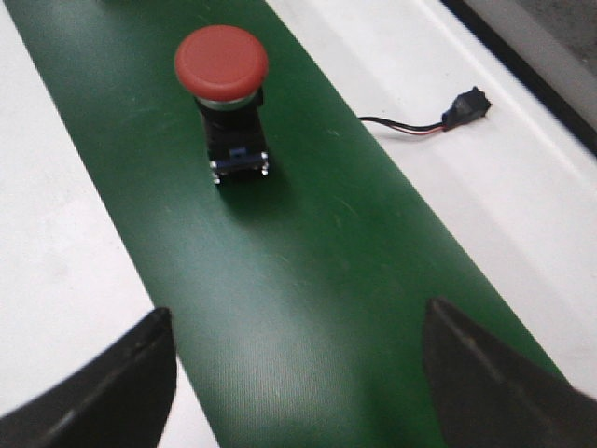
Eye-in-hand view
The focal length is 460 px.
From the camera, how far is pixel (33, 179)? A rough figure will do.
32 cm
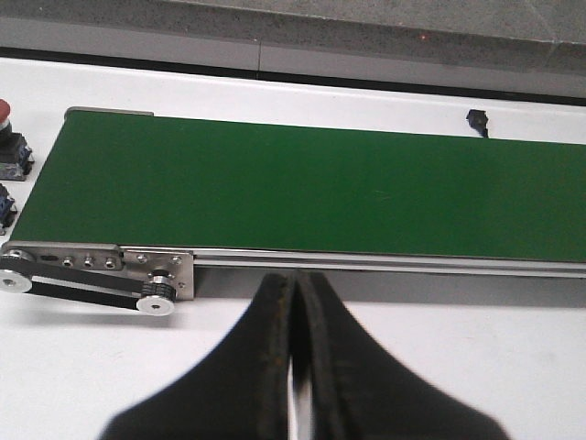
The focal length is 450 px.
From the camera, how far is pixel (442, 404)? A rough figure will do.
6 cm
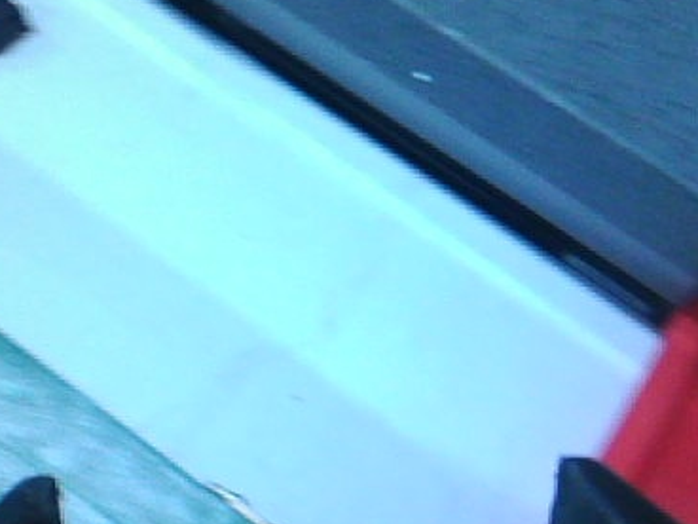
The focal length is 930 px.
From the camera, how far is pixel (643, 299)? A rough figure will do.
40 cm
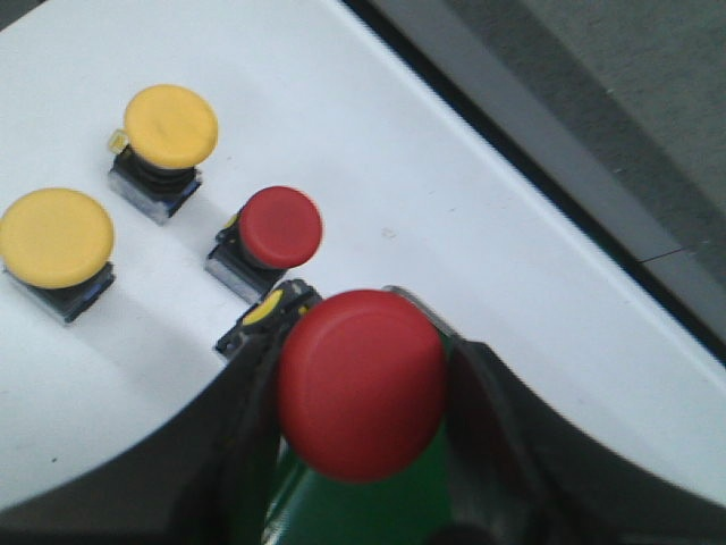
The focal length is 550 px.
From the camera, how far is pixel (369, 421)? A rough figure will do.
11 cm
